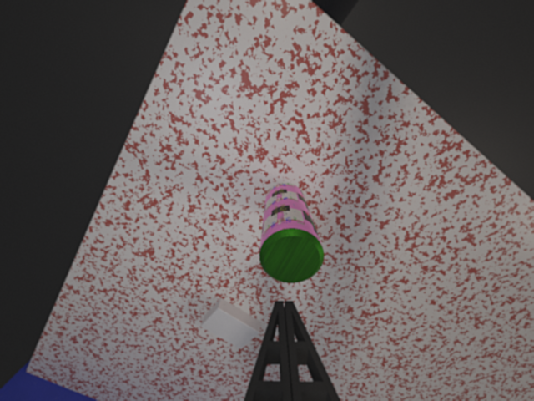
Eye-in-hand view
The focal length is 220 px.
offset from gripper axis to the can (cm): 0.6 right / 2.3 up
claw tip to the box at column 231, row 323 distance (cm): 27.2
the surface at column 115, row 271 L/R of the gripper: left
